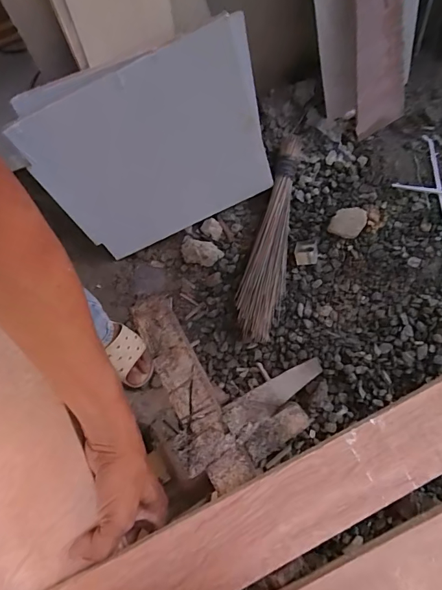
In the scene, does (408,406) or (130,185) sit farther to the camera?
(130,185)

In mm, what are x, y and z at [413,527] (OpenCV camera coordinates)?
(171, 206, 350)

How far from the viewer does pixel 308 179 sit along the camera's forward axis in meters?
1.03

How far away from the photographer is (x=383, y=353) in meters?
0.92

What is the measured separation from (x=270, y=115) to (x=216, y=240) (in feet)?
1.29

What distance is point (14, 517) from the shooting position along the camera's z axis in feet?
1.15

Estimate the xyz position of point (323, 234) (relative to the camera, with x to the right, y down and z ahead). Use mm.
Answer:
(259, -153, 995)

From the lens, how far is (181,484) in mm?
451

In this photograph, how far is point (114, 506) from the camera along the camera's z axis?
1.079 ft

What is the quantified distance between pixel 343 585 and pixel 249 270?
2.293 ft

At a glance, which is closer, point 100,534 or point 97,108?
point 100,534

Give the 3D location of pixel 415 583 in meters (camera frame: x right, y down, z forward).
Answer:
(0.168, 0.249, 0.341)

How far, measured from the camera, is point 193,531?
0.33 meters

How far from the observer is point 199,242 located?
1060mm

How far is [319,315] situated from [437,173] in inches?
17.42

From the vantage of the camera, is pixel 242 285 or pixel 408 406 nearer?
pixel 408 406

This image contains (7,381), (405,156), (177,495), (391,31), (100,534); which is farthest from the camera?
(405,156)

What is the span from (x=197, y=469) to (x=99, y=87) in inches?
31.02

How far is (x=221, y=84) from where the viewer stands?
794 millimetres

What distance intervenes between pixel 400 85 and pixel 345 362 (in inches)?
25.52

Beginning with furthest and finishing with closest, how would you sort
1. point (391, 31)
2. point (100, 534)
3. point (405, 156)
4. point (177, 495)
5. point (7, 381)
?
point (405, 156) → point (391, 31) → point (177, 495) → point (7, 381) → point (100, 534)

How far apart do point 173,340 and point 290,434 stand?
0.580 ft

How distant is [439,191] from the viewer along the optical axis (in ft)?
3.08
